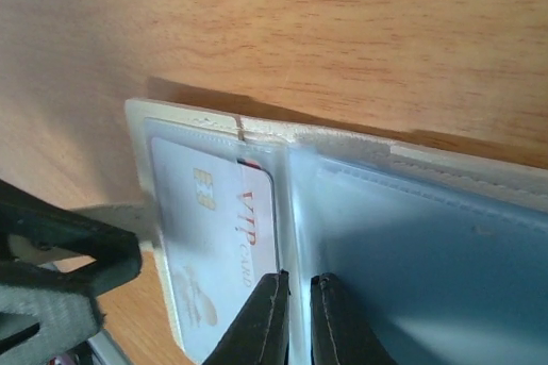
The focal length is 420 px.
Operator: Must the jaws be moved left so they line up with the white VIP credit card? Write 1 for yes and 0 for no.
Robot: 1
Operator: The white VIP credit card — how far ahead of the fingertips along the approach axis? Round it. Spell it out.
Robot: three centimetres
